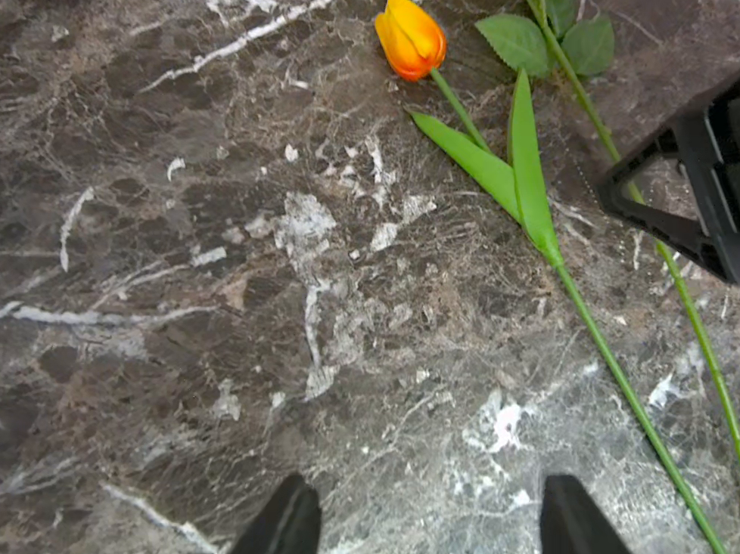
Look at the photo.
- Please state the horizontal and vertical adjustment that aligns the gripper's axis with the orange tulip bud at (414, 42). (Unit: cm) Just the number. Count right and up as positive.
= -0.9, 4.0
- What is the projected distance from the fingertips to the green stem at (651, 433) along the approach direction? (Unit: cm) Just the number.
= 13.2
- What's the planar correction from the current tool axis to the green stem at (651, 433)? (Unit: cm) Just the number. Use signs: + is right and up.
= 12.0, -13.6
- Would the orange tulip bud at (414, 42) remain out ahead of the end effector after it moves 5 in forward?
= Yes.
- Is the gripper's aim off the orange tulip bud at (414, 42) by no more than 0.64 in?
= No.
